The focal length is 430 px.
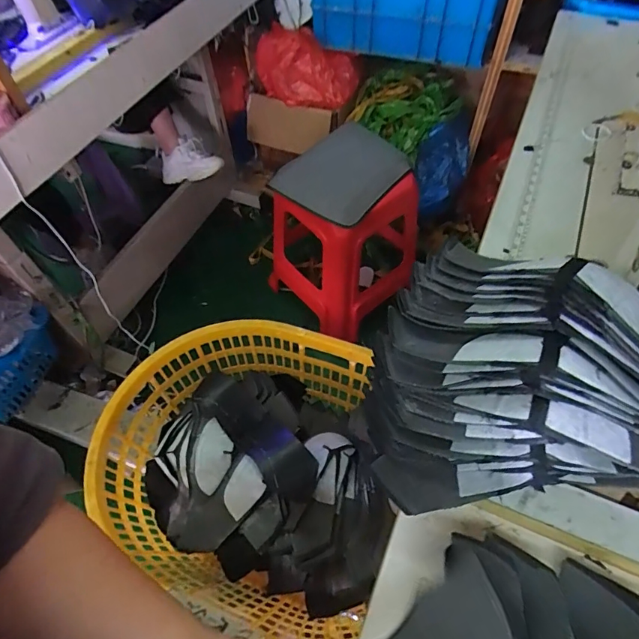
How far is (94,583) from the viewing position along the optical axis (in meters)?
0.301

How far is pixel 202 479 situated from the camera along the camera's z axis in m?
0.735

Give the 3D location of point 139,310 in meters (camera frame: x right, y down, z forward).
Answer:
(-0.631, -0.033, 1.514)

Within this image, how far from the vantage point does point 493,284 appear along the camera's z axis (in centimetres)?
42.2

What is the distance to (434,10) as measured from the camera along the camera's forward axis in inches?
41.54

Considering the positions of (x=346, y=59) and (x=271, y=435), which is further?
(x=346, y=59)

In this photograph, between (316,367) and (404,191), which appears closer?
(316,367)

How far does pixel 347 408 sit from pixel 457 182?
0.898m

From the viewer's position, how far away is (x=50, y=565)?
0.949 ft

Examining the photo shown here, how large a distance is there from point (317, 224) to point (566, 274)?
84.5 cm

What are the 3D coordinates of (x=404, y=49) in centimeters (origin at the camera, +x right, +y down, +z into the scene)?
(24.1, -76.6, 122.7)

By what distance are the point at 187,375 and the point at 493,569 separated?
66.4 cm

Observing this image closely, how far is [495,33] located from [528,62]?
145mm

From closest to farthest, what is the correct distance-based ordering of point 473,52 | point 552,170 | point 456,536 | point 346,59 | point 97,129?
point 456,536
point 552,170
point 97,129
point 473,52
point 346,59

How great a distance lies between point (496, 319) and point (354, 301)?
2.997 ft

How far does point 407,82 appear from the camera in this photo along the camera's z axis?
56.13 inches

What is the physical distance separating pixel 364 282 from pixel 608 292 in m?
1.242

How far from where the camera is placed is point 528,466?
43.0 cm

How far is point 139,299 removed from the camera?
4.946ft

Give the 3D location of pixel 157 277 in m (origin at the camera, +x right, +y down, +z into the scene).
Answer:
(-0.590, -0.152, 1.579)

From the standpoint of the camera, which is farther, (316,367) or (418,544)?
(316,367)

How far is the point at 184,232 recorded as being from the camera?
163.2 centimetres

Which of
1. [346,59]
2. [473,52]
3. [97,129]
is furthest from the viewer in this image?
[346,59]
